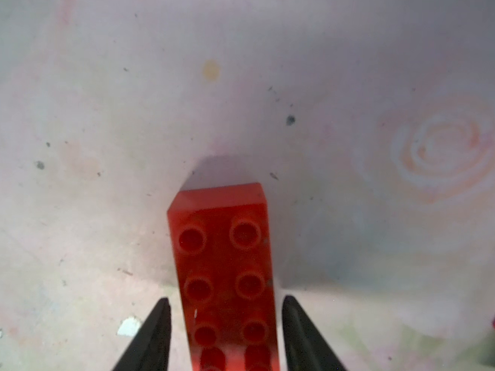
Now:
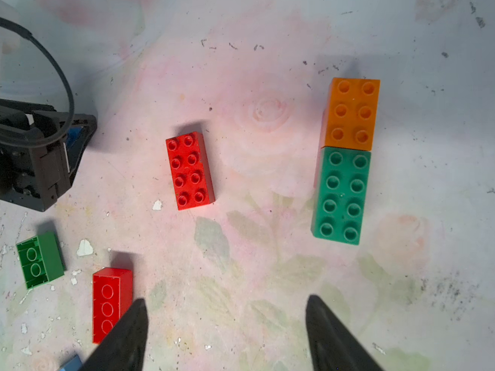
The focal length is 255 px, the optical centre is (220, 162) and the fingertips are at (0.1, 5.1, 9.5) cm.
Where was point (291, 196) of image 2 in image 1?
[441, 336]
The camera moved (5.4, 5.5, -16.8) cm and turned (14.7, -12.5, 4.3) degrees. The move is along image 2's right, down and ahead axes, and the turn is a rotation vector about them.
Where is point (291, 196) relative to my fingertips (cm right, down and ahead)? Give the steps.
In image 1: (441, 336)
Lens distortion: small
With the camera's turn undone = (441, 336) rotated by (-14.7, 12.5, -4.3) degrees = (695, 514)
Parallax in x = 695 - 291 = 404 px
Pixels from centre = 695 - 220 = 475 px
Depth = (focal length × move right - pixels from centre × move ahead) / parallax = (255 × 5.4 - 475 × (-16.8)) / 404 = (1377 - (-7980)) / 404 = 9357 / 404 = 23.2 cm
Right of the camera ≈ 6.5 cm
Down from the camera ≈ 2.9 cm
Offset = (right, down, depth) - fingertips = (6.5, 2.9, 23.2) - (0.1, 5.1, 9.5) = (6.4, -2.2, 13.7) cm
Between the fingers? no
